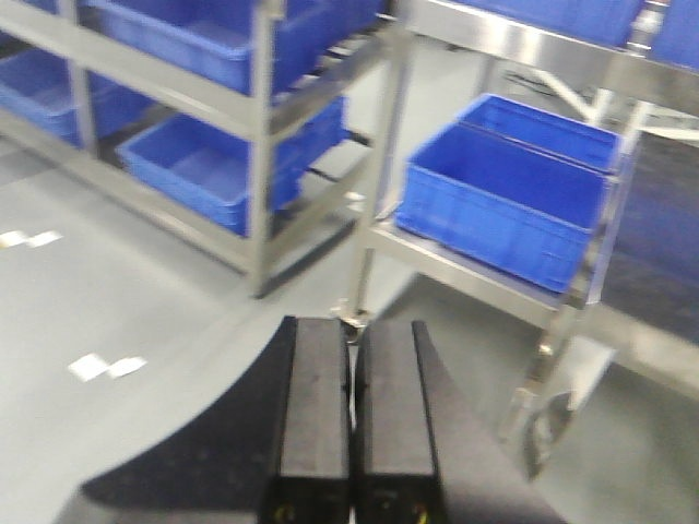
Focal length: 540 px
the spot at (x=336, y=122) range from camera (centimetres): 161
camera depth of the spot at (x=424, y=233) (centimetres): 118
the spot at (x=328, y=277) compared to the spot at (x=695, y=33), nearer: spot at (x=695, y=33)
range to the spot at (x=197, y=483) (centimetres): 6
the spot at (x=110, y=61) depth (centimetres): 141
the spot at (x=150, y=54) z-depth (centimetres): 135
